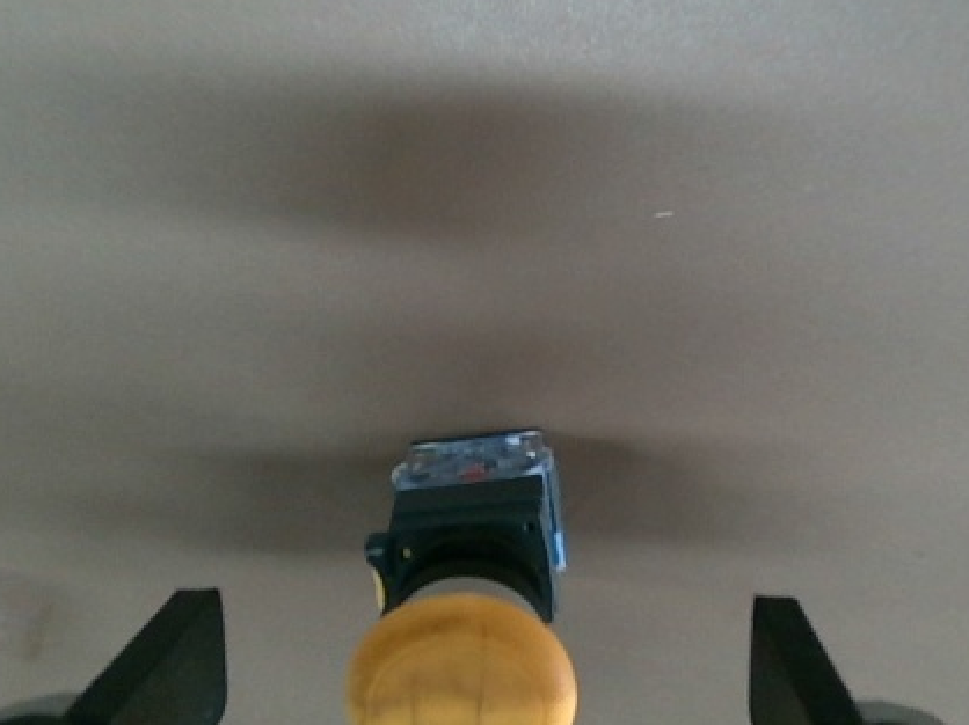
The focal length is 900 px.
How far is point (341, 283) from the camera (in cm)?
20.7
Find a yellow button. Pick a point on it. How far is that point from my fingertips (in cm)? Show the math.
Where the fingertips would meet: at (496, 619), depth ≈ 16.4 cm
Yellow button: at (460, 677), depth ≈ 14.3 cm
Ahead = object depth - fingertip depth = 14.3 - 16.4 = -2.1 cm
Right of the fingertips ≈ -0.4 cm
Down from the fingertips ≈ 0.2 cm
Straight-line distance = √(ahead² + right² + down²) = √((-2.1)² + (-0.4)² + 0.2²) = 2.1 cm
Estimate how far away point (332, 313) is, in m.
0.21
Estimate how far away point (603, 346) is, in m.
0.21
